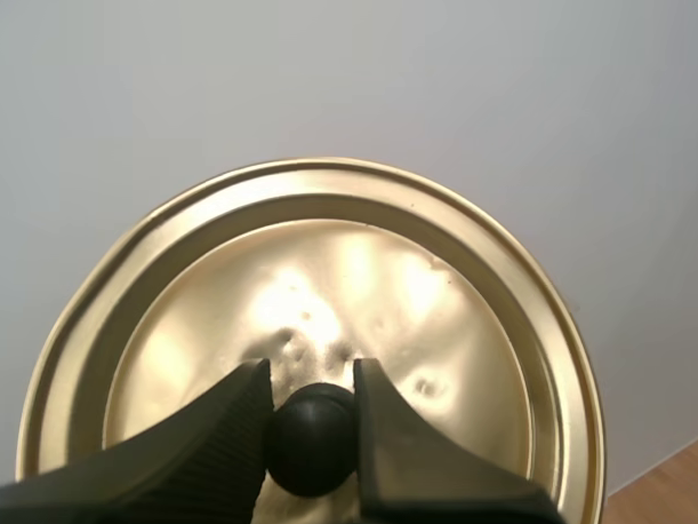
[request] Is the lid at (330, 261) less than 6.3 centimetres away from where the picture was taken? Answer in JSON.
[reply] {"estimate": false}
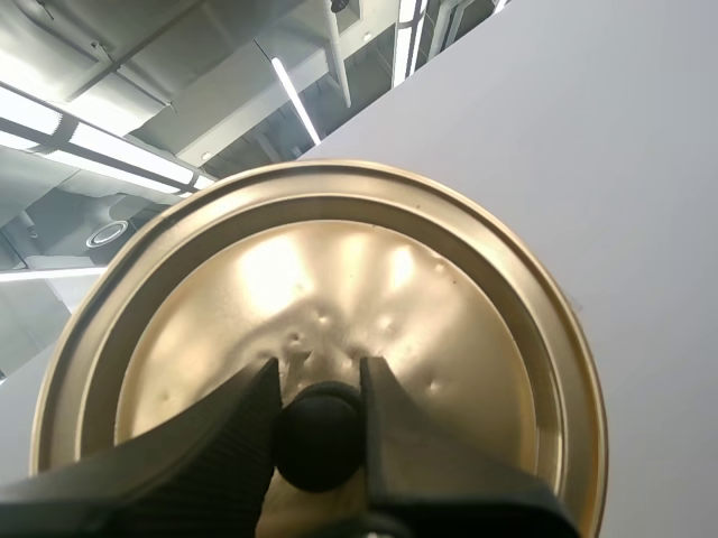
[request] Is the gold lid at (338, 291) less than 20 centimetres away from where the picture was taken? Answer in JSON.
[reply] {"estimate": true}
